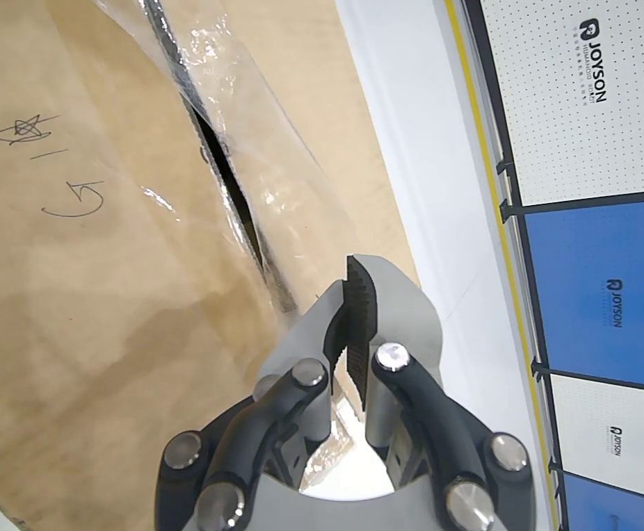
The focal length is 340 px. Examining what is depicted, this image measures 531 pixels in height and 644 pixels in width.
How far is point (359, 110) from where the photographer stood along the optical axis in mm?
201

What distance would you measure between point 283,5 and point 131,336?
16.4cm

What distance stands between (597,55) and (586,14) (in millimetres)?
200

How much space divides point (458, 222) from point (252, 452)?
6.004ft

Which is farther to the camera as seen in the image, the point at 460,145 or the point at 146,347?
the point at 460,145

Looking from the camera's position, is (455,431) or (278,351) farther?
(278,351)

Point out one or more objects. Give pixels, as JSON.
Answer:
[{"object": "clear tape", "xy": [251, 83]}]

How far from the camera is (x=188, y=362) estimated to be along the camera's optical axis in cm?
13.7

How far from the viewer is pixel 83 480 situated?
11.8 cm

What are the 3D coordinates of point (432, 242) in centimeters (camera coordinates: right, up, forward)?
(51.2, 8.4, 158.2)

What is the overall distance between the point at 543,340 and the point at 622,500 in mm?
1666

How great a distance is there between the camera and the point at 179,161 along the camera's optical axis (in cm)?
13.1

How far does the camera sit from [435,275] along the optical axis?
160.3 centimetres

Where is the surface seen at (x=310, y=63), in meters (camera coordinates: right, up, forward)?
(-0.008, 0.103, 0.175)

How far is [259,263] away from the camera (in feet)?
0.512

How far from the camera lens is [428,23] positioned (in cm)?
155.3

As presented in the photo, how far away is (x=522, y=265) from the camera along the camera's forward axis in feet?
7.315

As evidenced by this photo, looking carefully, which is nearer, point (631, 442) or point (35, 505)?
point (35, 505)
